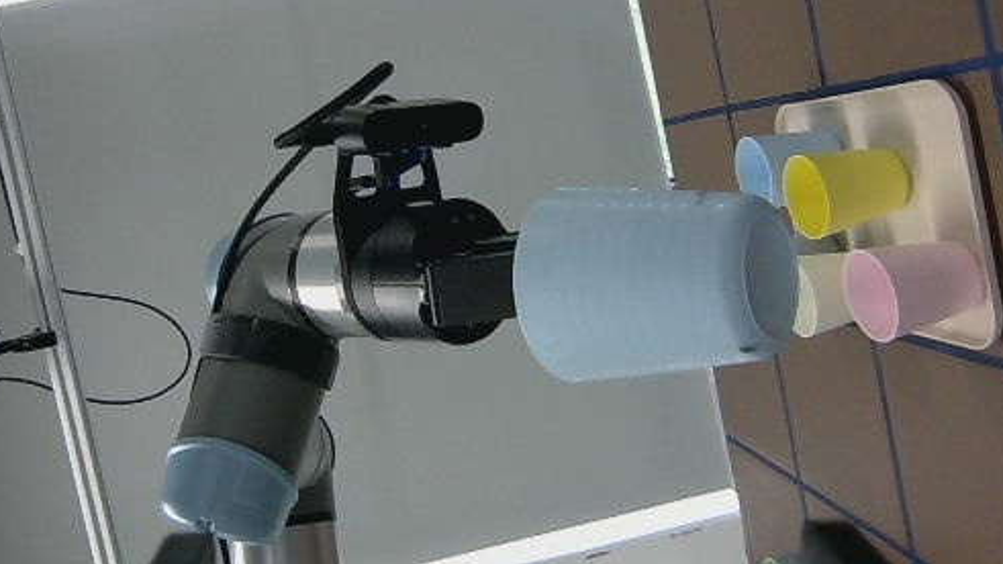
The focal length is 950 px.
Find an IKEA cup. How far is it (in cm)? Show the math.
Location: (834, 191)
Endpoints: (843, 152), (852, 225)
Apparent size = √((852 - 843)² + (225 - 152)²) = 74 px
Actual size ≈ 6.4 cm
Depth = focal length · actual size / apparent size = 950 · 6.4 / 74 = 82.2 cm
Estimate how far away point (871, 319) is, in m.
0.77
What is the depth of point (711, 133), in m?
1.22
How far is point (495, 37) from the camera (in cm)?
256.1
